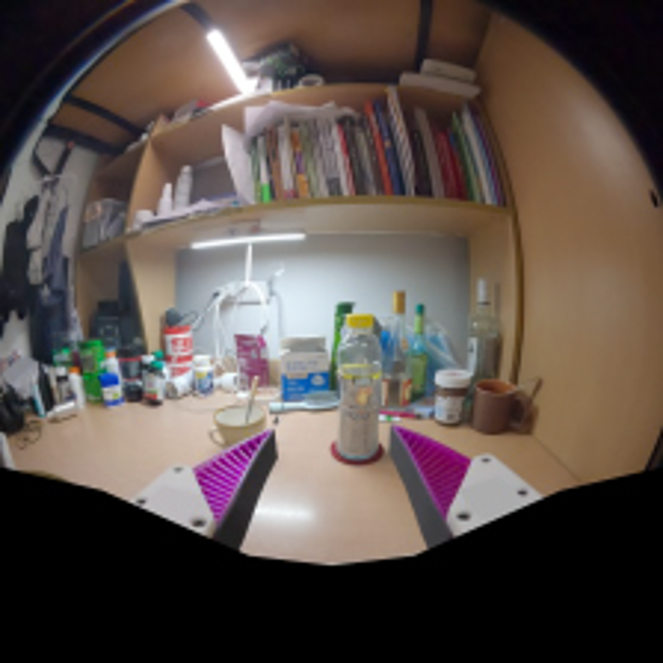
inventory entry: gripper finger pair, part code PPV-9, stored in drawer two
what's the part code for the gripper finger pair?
PPV-9
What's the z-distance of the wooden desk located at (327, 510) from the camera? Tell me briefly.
10.8 inches or so.
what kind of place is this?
it's a cluttered wooden desk with a bookshelf built above it.
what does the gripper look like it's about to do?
it seems to be lining up to grab the clear bottle with the yellow cap, or it may have just set it down.
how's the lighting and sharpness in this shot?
it's lit by bright strip lights, but the picture is fairly soft and low-res with fisheye distortion.
